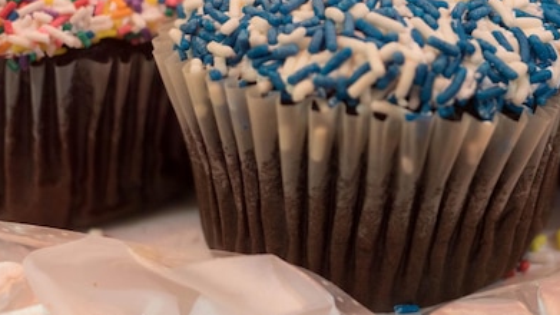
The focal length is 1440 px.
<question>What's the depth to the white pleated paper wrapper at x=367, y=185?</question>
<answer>Approximately 23.1 centimetres</answer>
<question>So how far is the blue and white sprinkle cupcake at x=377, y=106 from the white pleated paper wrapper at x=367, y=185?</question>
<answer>Approximately 1.7 centimetres</answer>
